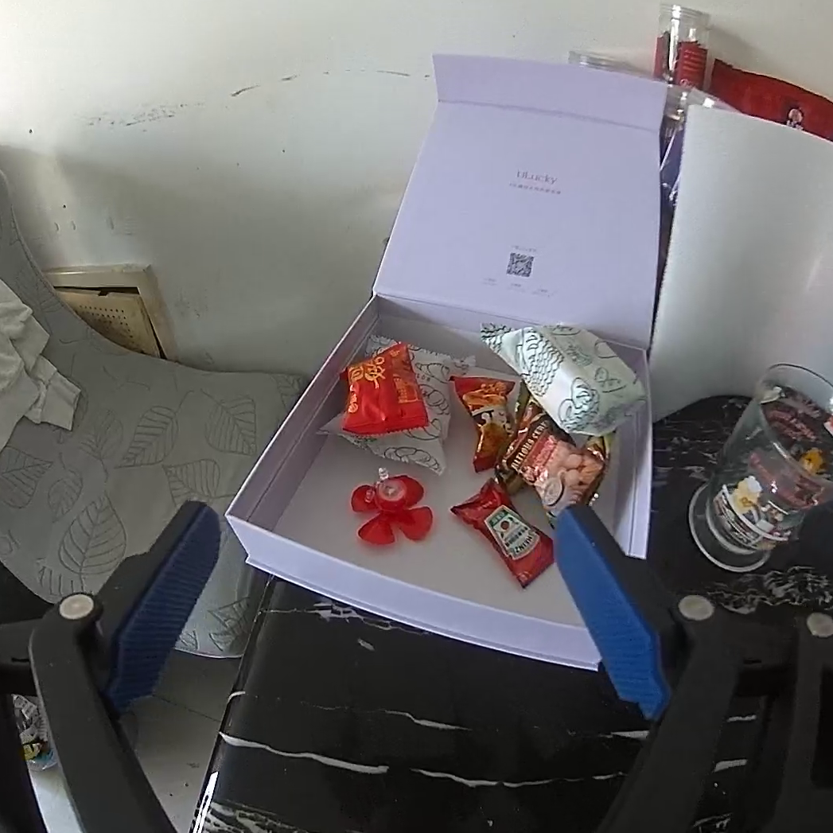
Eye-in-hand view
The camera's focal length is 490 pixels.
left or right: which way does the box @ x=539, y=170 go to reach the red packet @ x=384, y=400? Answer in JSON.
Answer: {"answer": "left"}
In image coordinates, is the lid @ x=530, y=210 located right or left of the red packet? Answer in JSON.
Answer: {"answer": "right"}
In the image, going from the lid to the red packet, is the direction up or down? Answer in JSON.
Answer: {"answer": "down"}
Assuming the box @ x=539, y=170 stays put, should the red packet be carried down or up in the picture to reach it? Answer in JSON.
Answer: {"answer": "up"}
